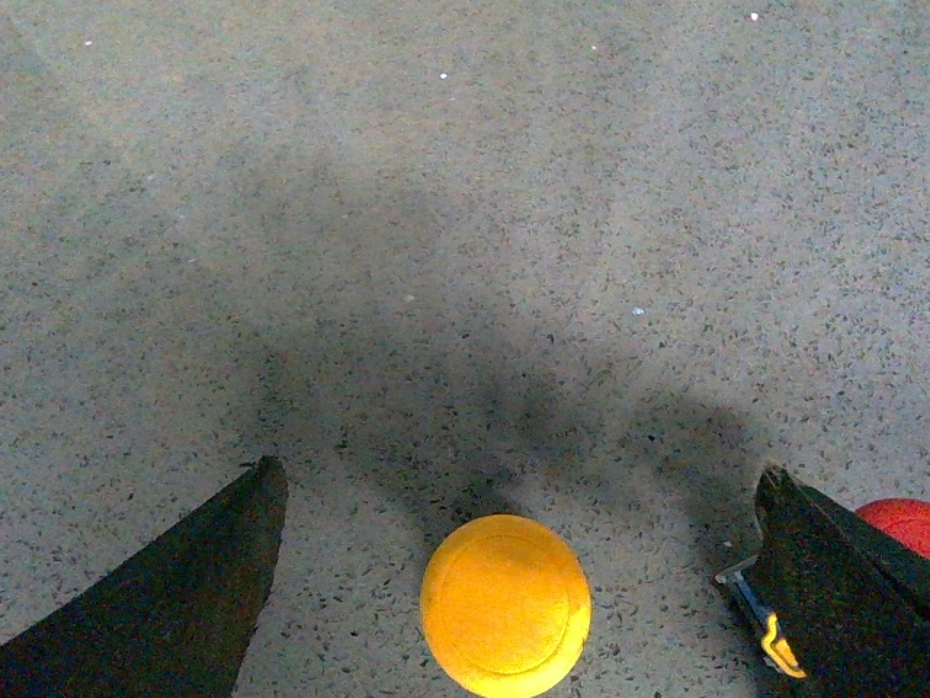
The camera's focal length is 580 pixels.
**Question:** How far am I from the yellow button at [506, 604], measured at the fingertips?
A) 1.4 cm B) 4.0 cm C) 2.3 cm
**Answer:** B

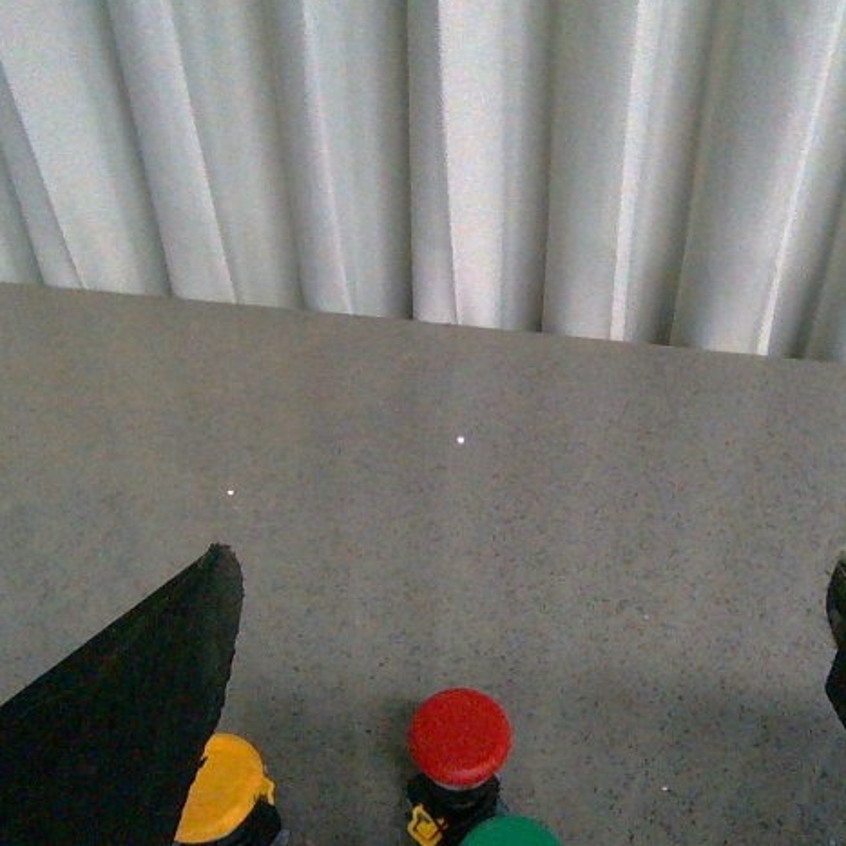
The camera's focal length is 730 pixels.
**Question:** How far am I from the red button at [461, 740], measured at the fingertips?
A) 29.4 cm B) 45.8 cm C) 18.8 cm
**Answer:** C

